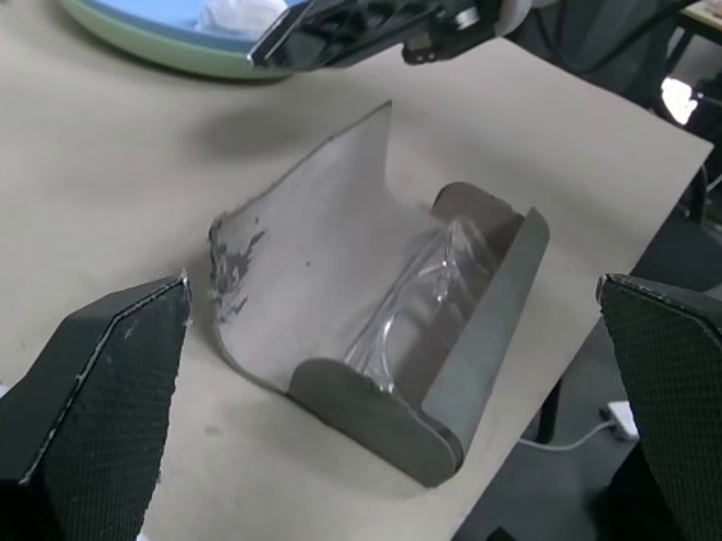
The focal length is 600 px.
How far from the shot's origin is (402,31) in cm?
24.5

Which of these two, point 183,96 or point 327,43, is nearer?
point 327,43

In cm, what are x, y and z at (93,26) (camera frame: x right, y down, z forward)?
(-14.7, -13.4, 31.5)

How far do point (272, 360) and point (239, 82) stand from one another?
8.16 inches

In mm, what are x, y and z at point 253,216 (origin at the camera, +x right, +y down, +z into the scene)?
(-36, -18, 197)

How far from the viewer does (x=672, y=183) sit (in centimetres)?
43.3

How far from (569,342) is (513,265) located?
0.122 ft

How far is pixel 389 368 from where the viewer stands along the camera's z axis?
19.0 cm

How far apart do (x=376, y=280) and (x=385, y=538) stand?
0.317 feet

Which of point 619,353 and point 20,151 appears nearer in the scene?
point 619,353

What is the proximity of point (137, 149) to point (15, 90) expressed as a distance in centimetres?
6.6

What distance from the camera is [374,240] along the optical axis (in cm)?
24.2

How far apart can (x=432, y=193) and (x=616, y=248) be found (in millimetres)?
106

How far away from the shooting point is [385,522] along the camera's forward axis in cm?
15.6

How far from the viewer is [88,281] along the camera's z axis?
0.19 meters

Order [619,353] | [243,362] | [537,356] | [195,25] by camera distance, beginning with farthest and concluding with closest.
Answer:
1. [195,25]
2. [537,356]
3. [243,362]
4. [619,353]

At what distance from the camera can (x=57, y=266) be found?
191 millimetres

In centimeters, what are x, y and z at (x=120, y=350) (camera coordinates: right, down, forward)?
(-3.0, 1.0, 7.3)

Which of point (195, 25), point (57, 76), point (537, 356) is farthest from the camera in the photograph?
point (195, 25)

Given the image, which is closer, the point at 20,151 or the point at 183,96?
the point at 20,151

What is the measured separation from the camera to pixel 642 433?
0.302ft

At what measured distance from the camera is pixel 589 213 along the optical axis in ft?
1.12

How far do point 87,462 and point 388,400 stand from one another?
0.11 meters
